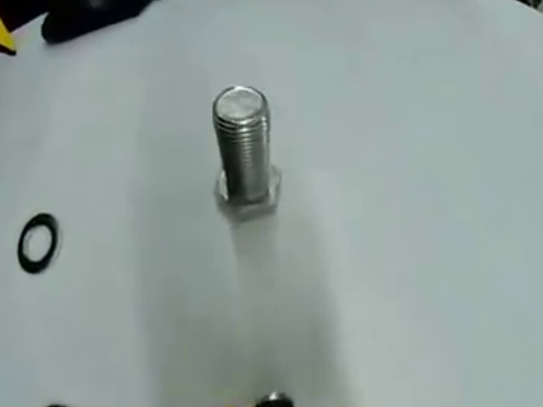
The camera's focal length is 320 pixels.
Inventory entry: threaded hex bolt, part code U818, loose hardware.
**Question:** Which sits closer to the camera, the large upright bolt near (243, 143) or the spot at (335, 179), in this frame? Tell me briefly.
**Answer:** Pretty sure it's the large upright bolt near (243, 143).

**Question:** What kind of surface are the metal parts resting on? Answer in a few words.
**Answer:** A plain, pale white surface

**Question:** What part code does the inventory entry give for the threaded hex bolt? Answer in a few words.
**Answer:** U818

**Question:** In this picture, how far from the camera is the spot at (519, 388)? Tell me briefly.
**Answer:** I'd say 4.7 inches.

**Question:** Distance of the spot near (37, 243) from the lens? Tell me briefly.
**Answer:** 6.0 inches.

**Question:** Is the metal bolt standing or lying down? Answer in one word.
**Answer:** Standing

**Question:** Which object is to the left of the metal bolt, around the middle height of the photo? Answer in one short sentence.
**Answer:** A dark ring-shaped washer is to the left of the bolt.

